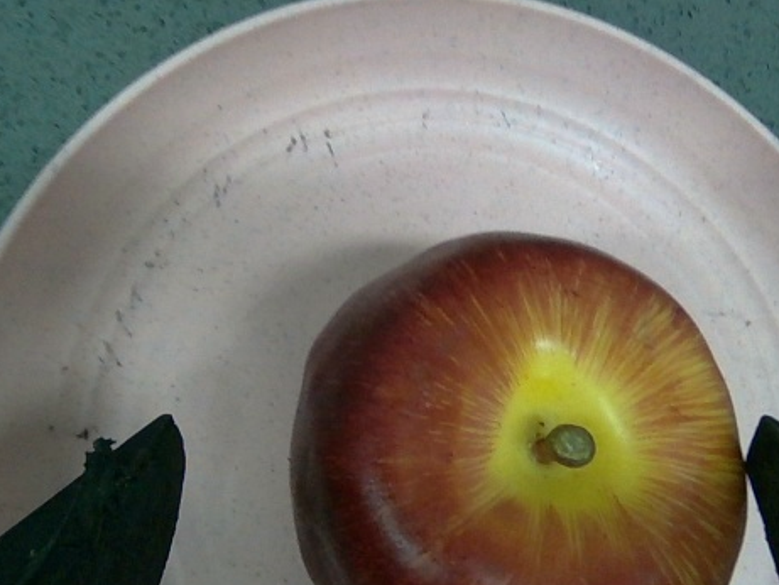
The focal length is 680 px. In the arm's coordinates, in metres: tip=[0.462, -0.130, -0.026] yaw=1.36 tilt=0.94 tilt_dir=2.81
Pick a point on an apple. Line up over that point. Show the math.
Apple: at (517, 469)
Spot straight below the gripper: (462, 440)
Error right in the image ≈ 0.005 m
Error up in the image ≈ -0.006 m
Image right, in the arm's axes = (cos(yaw), sin(yaw)) = (cos(1.36), sin(1.36)) = (0.209, 0.978)
Image up, in the arm's axes = (-sin(yaw), cos(yaw)) = (-0.978, 0.209)
Move = error right * image right + error up * image up = 0.005 * (0.209, 0.978) + (-0.006) * (-0.978, 0.209) = (0.007, 0.004) m
Target = tip + move = (0.462, -0.130) + (0.007, 0.004) = (0.469, -0.126) m
Distance to move = sqrt(0.007^2 + 0.004^2) = 0.008 m
Lined up to begin with (within 0.02 m)? 0.008 < 0.02, so yes
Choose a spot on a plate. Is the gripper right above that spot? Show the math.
Plate: at (279, 225)
Spot straight below the gripper: (462, 440)
Error right in the image ≈ -0.031 m
Error up in the image ≈ 0.062 m
Image right, in the arm's axes = (cos(yaw), sin(yaw)) = (cos(1.36), sin(1.36)) = (0.209, 0.978)
Image up, in the arm's axes = (-sin(yaw), cos(yaw)) = (-0.978, 0.209)
Move = error right * image right + error up * image up = -0.031 * (0.209, 0.978) + 0.062 * (-0.978, 0.209) = (-0.067, -0.017) m
Target = tip + move = (0.462, -0.130) + (-0.067, -0.017) = (0.395, -0.147) m
Distance to move = sqrt((-0.067)^2 + (-0.017)^2) = 0.069 m
Lined up (within 0.02 m)? 0.069 >= 0.02, so no
